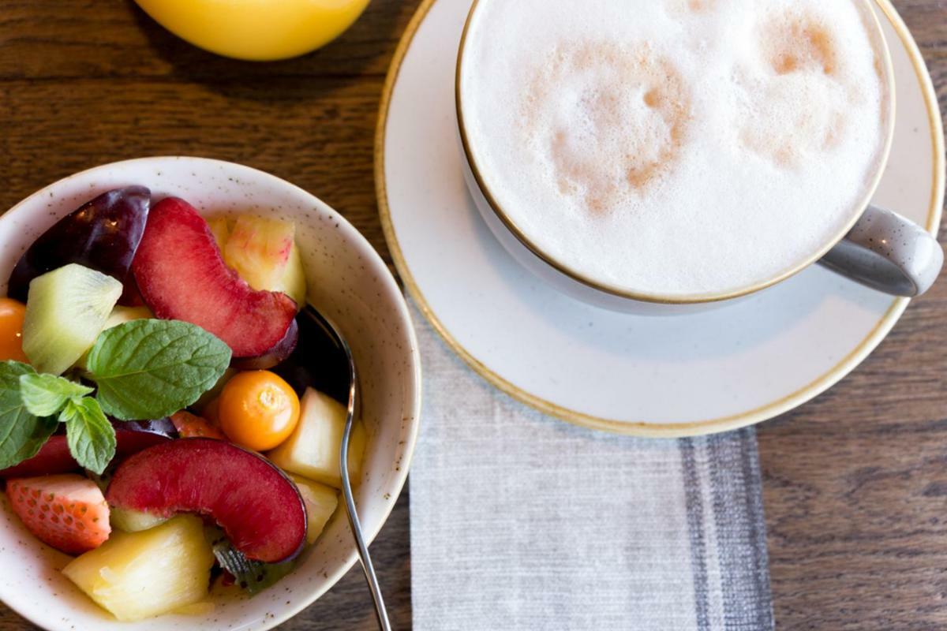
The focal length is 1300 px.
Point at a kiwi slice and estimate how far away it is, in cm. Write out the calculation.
Position in the image: (66, 315)
Edges: (33, 367), (95, 270)
Span in pixels = √((95 − 33)² + (367 − 270)²) = 115 px
Real span ≈ 2.8 cm
Distance = focal length × real span ÷ span in pixels = 1300 × 2.8 ÷ 115 = 31.7 cm
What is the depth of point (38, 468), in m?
0.33
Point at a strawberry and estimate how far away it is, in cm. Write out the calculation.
Position in the image: (61, 511)
Edges: (6, 485), (110, 532)
Span in pixels = √((110 − 6)² + (532 − 485)²) = 114 px
Real span ≈ 2.8 cm
Distance = focal length × real span ÷ span in pixels = 1300 × 2.8 ÷ 114 = 31.9 cm
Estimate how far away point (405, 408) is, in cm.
33.9
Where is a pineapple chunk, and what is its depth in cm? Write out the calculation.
Position in the image: (147, 569)
Edges: (77, 584), (212, 553)
Span in pixels = √((212 − 77)² + (584 − 553)²) = 139 px
Real span ≈ 3.5 cm
Distance = focal length × real span ÷ span in pixels = 1300 × 3.5 ÷ 139 = 32.7 cm
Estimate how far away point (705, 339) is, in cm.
38.4
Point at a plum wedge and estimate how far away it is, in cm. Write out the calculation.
Position in the image: (217, 493)
Edges: (122, 463), (306, 523)
Span in pixels = √((306 − 122)² + (523 − 463)²) = 194 px
Real span ≈ 4.9 cm
Distance = focal length × real span ÷ span in pixels = 1300 × 4.9 ÷ 194 = 32.8 cm
